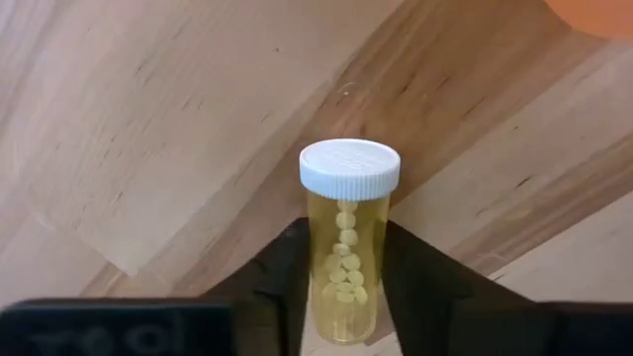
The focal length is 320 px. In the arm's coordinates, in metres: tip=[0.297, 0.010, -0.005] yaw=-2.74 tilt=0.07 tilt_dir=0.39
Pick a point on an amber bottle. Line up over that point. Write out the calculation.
Amber bottle: pixel (345, 242)
Spot straight below the gripper: (348, 236)
Offset right in the image ≈ -0.001 m
Offset up in the image ≈ 0.007 m
Image right, in the arm's axes = (cos(yaw), sin(yaw)) = (cos(-2.74), sin(-2.74)) = (-0.920, -0.391)
Image up, in the arm's axes = (-sin(yaw), cos(yaw)) = (0.391, -0.920)
Move = offset right × image right + offset up × image up = -0.001 × (-0.920, -0.391) + 0.007 × (0.391, -0.920) = (0.004, -0.006) m
Goal = tip + move = (0.297, 0.010) + (0.004, -0.006) = (0.301, 0.004) m
Length of the move = √(0.004² + (-0.006)²) = 0.007 m
Already lined up (within 0.02 m)? 0.007 < 0.02, so yes
